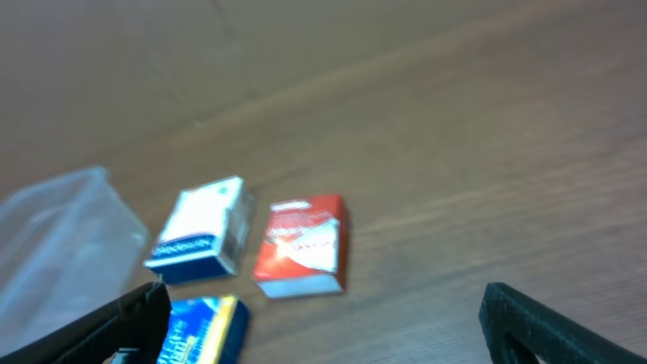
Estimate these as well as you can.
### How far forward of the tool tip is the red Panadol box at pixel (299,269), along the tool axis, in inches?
approx. 5.3 in

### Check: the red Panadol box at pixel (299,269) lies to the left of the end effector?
yes

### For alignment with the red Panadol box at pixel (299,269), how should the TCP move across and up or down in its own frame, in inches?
left 0.7 in / down 3.9 in

